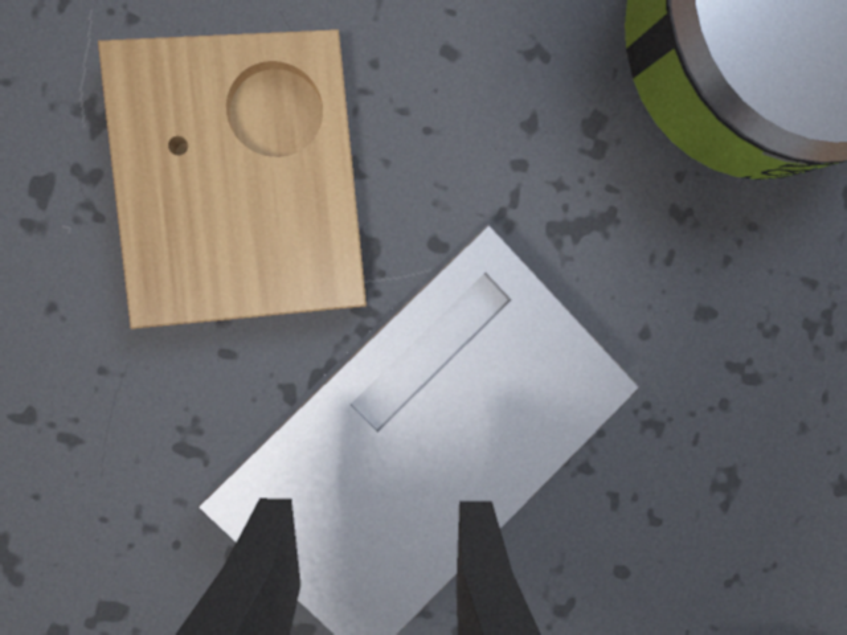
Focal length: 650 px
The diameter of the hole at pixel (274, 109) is 2.5cm.
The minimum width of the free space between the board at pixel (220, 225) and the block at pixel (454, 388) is 0.6cm.
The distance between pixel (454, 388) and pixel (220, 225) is 7.4cm.
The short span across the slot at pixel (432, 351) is 1.0cm.
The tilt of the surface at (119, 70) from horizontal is 0 deg.
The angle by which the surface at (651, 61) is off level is 90 deg.
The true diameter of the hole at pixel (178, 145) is 0.5cm.
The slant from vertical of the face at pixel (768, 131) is 45 deg.
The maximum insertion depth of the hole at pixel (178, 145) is 0.8cm.
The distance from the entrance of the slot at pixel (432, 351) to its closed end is 0.5cm.
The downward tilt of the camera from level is 83 deg.
